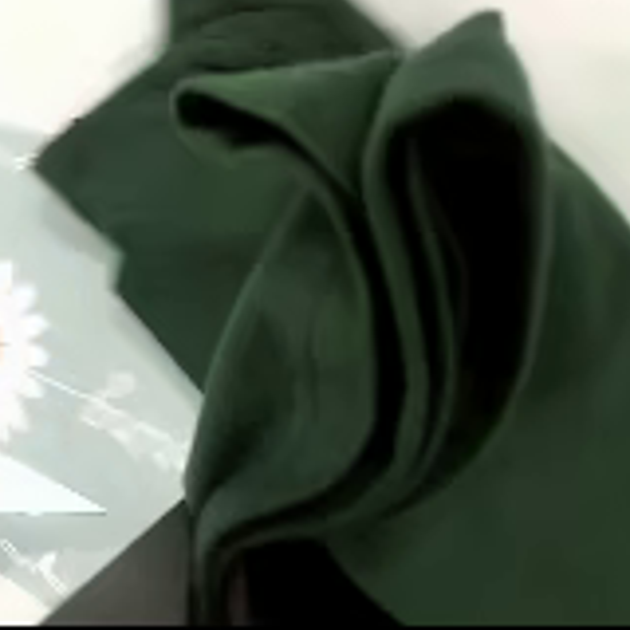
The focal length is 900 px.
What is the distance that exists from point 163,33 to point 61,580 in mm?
318

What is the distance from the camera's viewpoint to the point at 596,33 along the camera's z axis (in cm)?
35.1

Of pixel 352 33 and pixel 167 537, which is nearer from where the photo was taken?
pixel 167 537

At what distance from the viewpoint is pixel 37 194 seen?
499 mm

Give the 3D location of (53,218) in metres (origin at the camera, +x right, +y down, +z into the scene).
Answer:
(-0.146, -0.054, 0.494)

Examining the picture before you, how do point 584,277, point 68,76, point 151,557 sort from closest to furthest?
point 151,557 → point 584,277 → point 68,76

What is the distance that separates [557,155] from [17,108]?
30.2 centimetres

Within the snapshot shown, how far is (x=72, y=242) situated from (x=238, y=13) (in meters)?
0.16

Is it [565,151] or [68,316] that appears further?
[68,316]

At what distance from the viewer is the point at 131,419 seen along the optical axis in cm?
47.9

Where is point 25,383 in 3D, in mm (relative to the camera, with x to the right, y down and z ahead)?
(-171, 41, 520)

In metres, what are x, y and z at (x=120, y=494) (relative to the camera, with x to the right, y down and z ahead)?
(-0.108, 0.100, 0.490)

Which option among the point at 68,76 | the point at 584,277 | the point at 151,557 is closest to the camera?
the point at 151,557

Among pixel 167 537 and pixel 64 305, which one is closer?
pixel 167 537

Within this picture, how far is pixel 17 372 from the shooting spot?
20.58 inches

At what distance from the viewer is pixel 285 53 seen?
1.304 ft

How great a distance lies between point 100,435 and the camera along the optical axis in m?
0.49

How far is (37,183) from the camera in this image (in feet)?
1.63

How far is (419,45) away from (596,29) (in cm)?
6.9

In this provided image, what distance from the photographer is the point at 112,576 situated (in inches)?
5.63

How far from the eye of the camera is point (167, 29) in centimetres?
42.8
